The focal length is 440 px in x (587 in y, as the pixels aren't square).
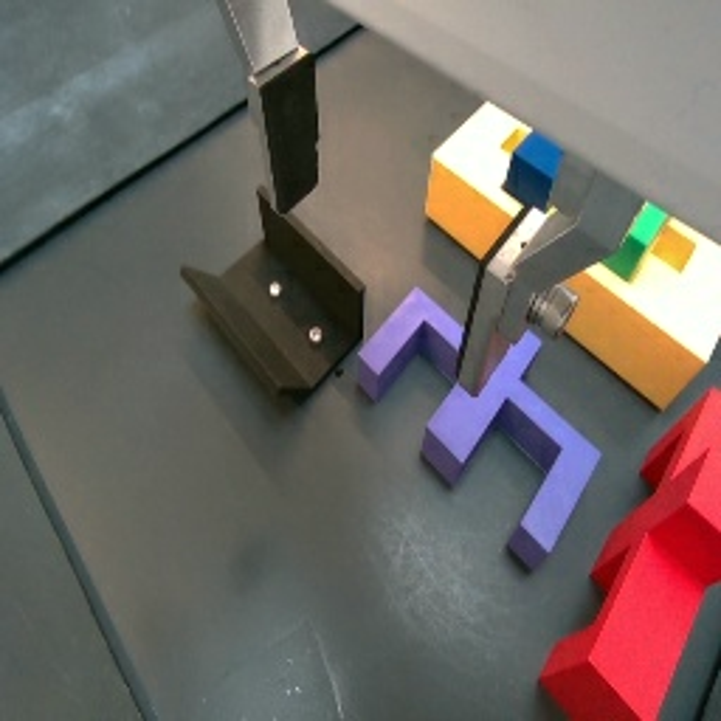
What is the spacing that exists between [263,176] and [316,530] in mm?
281

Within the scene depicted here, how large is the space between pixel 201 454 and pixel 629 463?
30.7cm

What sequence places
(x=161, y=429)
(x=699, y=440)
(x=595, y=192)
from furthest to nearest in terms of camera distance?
1. (x=161, y=429)
2. (x=699, y=440)
3. (x=595, y=192)

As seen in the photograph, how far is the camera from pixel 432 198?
398 mm

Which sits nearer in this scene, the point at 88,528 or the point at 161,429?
the point at 88,528

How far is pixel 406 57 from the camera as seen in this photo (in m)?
0.54

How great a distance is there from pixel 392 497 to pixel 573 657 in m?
0.12

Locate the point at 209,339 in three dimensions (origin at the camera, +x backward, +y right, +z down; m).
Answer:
(-0.359, -0.117, -0.013)

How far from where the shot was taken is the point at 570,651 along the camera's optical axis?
0.754ft

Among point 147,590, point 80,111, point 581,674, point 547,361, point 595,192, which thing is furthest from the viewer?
point 80,111

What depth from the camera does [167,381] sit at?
342 millimetres

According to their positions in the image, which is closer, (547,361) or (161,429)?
(161,429)

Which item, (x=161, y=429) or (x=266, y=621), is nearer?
(x=266, y=621)

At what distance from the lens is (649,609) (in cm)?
20.8

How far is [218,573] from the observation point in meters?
0.28

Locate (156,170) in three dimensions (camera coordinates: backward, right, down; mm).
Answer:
(-449, -202, -146)

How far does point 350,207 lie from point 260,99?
0.29 metres

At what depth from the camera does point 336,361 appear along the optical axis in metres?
0.34

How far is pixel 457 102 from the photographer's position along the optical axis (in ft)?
1.63

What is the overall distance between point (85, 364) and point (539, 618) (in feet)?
1.18

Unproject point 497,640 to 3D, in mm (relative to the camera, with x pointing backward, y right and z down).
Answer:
(-264, 87, 127)

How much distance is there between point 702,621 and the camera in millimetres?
269

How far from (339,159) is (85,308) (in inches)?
10.29
